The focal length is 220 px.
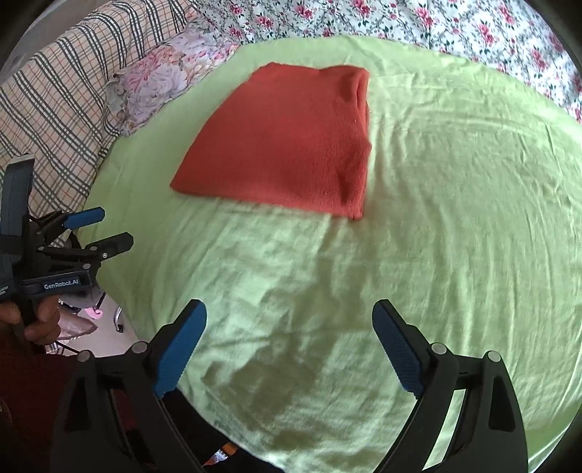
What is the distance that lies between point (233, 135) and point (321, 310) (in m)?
0.222

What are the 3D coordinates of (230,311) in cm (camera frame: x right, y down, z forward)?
(-5.2, 6.4, 18.5)

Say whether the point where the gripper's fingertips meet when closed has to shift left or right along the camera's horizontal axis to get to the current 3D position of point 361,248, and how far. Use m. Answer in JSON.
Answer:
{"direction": "right", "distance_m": 0.059}

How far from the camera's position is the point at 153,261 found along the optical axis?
9.15 inches

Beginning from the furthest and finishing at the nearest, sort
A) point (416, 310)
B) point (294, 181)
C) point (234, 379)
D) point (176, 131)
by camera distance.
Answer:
point (176, 131)
point (294, 181)
point (234, 379)
point (416, 310)

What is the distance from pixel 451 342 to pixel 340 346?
0.265 feet

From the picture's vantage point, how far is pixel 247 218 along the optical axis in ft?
0.751

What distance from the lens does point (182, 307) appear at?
19.6 centimetres

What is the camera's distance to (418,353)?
0.212 ft

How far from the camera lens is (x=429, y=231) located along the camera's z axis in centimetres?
16.3

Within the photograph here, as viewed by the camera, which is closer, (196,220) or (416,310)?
(416,310)

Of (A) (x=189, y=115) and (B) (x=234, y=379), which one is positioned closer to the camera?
(B) (x=234, y=379)

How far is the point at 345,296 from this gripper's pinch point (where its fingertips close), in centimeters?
5.4

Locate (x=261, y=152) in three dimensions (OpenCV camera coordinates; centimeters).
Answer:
(-3.0, -9.3, 22.7)

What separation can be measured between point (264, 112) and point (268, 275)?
0.671 ft

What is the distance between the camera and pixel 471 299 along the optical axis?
0.392 ft

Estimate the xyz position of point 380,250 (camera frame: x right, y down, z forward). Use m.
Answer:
(0.074, 0.009, 0.174)

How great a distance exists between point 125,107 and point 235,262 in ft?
2.180

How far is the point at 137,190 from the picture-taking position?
317 mm

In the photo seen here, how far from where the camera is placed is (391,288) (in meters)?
0.152

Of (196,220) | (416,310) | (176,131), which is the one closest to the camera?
(416,310)

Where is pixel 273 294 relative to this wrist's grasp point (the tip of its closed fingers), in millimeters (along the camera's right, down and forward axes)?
(-15, 11, 56)

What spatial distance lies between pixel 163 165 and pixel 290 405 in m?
0.390

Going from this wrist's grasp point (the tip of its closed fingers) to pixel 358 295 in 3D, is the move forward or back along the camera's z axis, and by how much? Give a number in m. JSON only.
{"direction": "forward", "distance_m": 0.030}

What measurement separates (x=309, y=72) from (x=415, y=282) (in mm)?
370

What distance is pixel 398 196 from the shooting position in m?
0.196

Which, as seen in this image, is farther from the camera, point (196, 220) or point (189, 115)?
point (189, 115)
